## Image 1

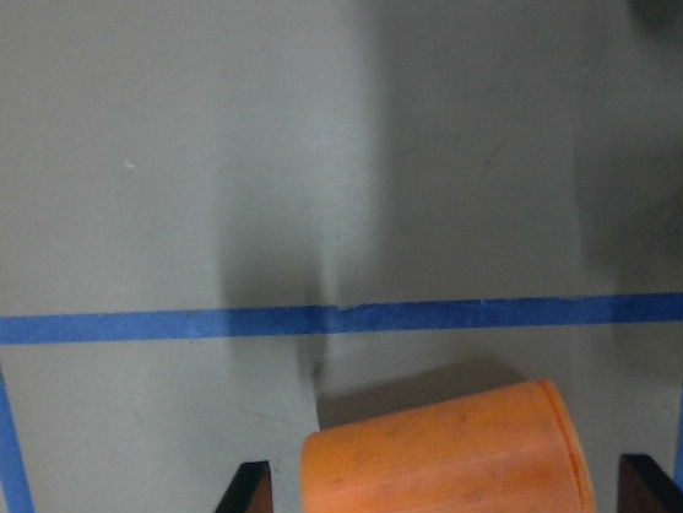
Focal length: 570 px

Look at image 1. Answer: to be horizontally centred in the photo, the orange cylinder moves left.
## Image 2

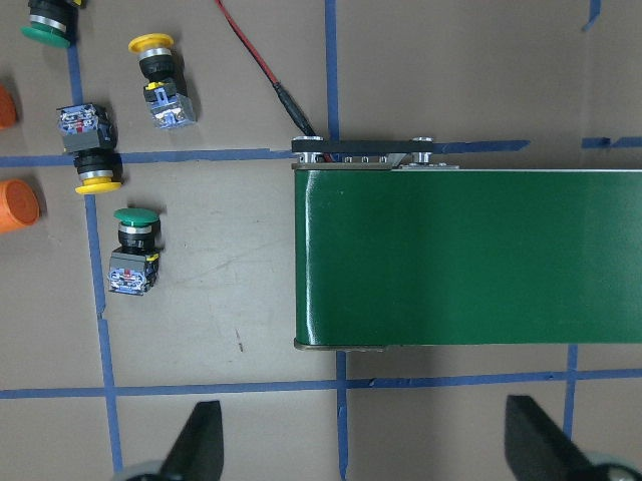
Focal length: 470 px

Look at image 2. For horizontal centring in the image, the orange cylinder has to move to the right.
